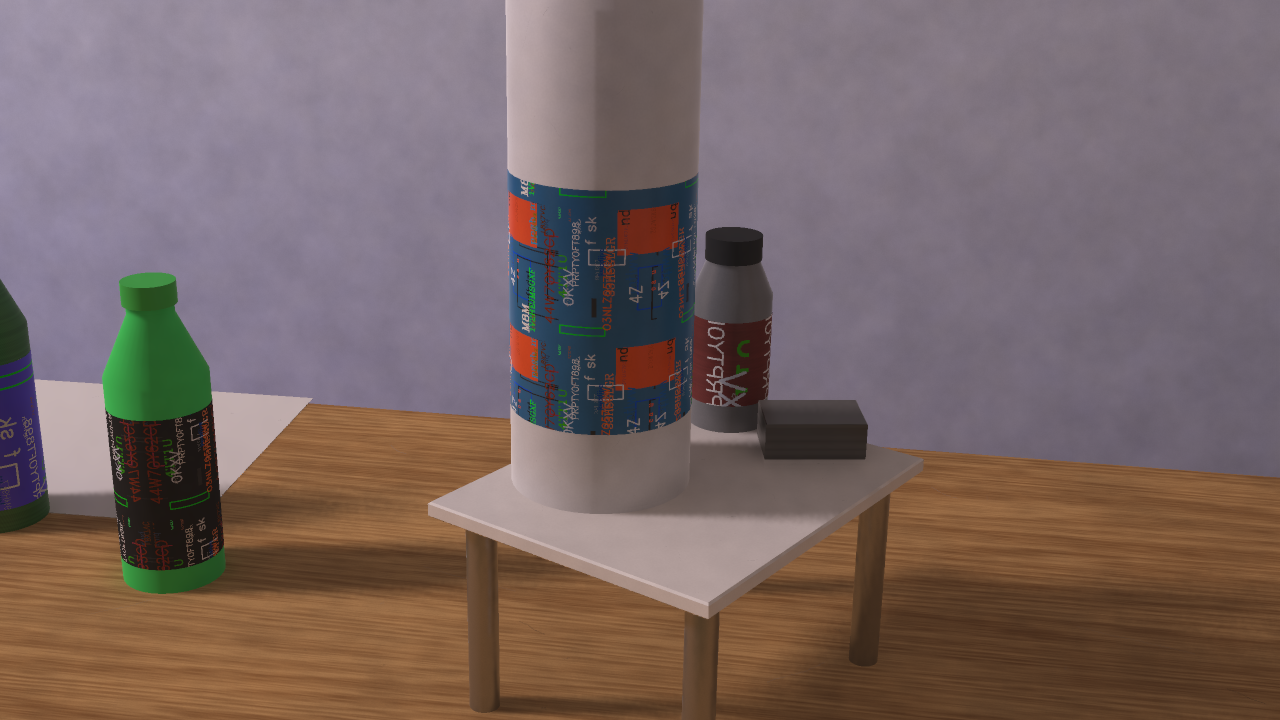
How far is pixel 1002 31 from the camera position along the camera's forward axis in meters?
1.314

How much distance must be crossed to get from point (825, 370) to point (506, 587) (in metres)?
0.609

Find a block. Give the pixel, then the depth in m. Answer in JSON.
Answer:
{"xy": [811, 430], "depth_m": 0.786}

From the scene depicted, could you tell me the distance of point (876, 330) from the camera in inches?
55.86

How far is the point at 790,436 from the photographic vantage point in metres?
0.786

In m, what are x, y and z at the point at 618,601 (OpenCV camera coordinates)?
(-0.012, 0.138, 0.884)

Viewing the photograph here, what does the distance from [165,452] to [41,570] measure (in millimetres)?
125

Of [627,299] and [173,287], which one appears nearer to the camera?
[627,299]

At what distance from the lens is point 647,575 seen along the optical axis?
26.37 inches

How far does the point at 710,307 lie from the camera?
2.637ft

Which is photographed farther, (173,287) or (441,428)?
(441,428)

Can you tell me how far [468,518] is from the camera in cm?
72.2

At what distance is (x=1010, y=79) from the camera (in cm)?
132.6

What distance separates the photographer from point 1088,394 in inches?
55.40

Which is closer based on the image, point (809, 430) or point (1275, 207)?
point (809, 430)

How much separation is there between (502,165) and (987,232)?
1.449 ft

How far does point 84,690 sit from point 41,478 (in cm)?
22.2

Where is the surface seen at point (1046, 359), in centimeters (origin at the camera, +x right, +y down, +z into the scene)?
(36.8, 0.0, 140.2)
